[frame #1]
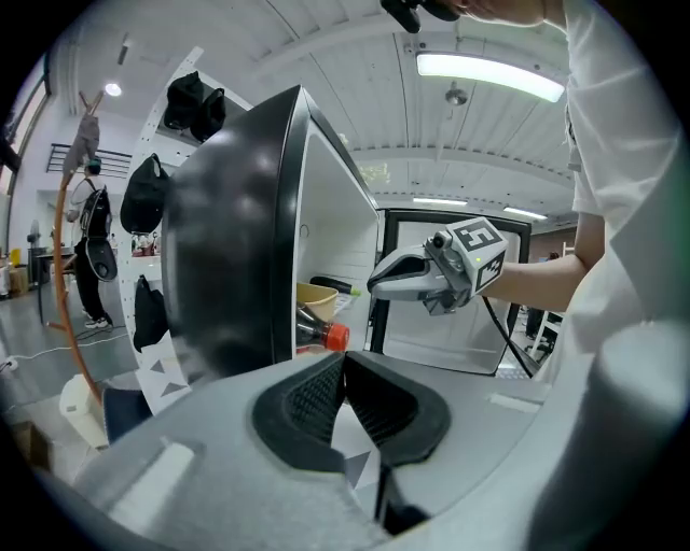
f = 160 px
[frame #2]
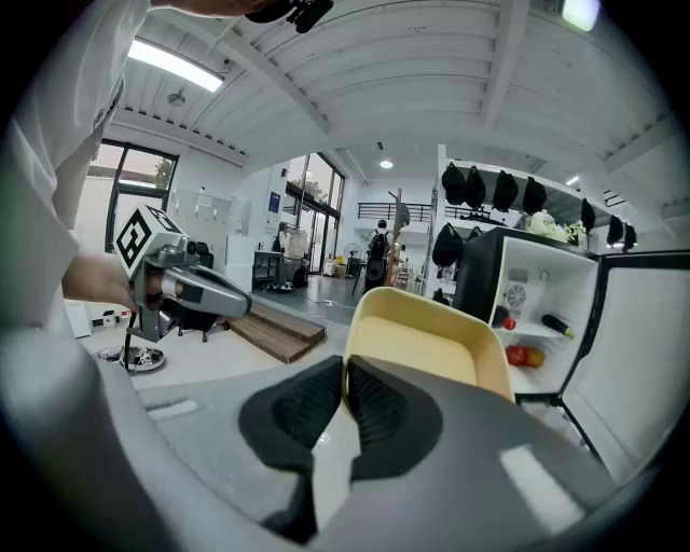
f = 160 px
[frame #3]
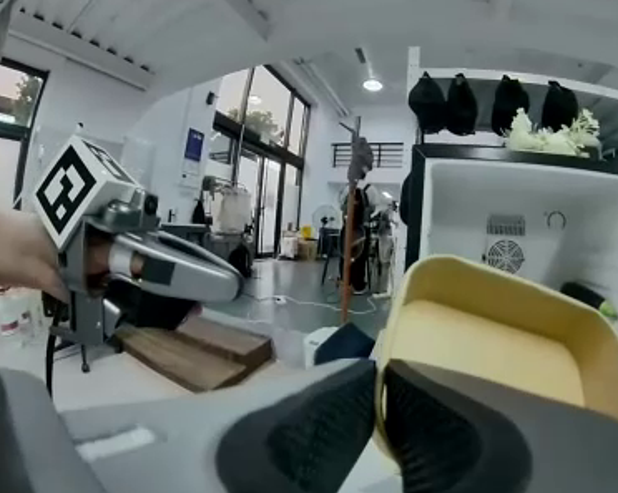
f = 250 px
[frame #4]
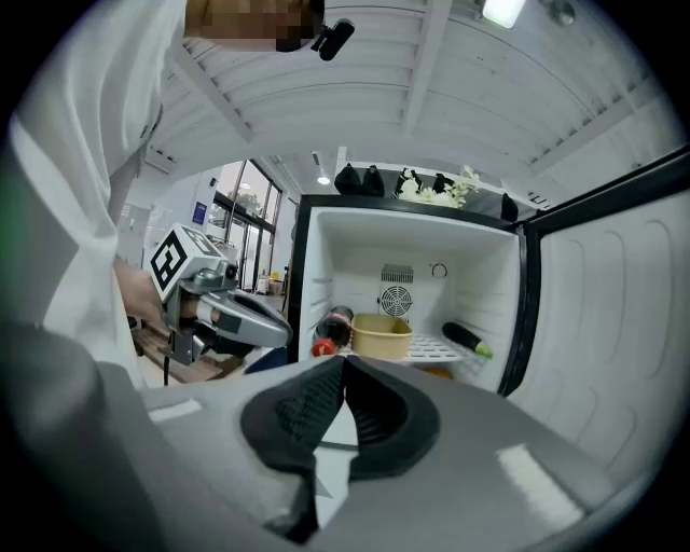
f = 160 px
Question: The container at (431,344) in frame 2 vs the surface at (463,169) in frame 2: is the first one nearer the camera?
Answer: yes

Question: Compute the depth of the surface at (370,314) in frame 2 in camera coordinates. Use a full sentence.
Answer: The surface at (370,314) in frame 2 appears at a camera distance of 15.1 cm.

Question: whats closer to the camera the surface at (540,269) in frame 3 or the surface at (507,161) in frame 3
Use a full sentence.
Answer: The surface at (540,269) in frame 3 and the surface at (507,161) in frame 3 differ in depth, and the closer of them is the surface at (507,161) in frame 3.

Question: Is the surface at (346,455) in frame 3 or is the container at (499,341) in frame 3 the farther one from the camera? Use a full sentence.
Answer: Checking the surface at (346,455) in frame 3 against the container at (499,341) in frame 3, the farther from the camera turns out to be the container at (499,341) in frame 3.

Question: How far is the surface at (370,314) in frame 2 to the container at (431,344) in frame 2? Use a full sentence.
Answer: The estimated distance from the container at (431,344) in frame 2 to the surface at (370,314) in frame 2 is 7.5 cm.

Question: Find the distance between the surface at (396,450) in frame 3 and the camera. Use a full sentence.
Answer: The scene depth at the surface at (396,450) in frame 3 is 9.3 cm.

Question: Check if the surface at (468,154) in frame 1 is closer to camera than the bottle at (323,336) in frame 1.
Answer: no

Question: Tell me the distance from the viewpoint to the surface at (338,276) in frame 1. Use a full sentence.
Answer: The scene depth at the surface at (338,276) in frame 1 is 50.6 cm.

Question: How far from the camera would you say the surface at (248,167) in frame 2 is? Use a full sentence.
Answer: Seen from the camera, the surface at (248,167) in frame 2 lies at a depth of 257.4 cm.

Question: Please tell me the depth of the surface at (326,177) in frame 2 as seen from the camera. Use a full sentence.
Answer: The image puts the surface at (326,177) in frame 2 at a depth of 543.2 cm.

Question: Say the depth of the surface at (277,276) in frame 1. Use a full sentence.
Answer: The surface at (277,276) in frame 1 sits 11.1 cm from the camera.

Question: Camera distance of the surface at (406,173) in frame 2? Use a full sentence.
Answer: The camera sees the surface at (406,173) in frame 2 at a depth of 517.9 cm.

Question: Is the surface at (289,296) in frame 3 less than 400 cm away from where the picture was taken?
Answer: yes

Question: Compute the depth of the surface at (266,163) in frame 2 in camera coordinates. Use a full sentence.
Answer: The distance between the lens and the surface at (266,163) in frame 2 is 245.4 cm.

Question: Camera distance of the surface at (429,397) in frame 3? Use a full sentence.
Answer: The distance between the lens and the surface at (429,397) in frame 3 is 7.2 cm.

